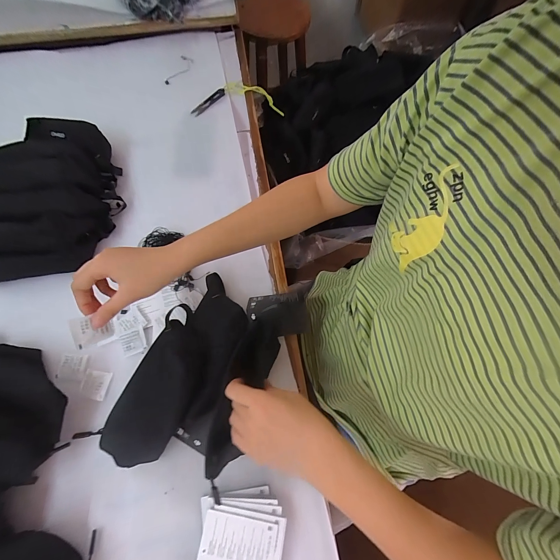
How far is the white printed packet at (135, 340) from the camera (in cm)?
43.2
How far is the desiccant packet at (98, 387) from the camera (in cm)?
41.4
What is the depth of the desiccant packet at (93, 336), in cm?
32.4
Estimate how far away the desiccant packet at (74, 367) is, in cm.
42.1
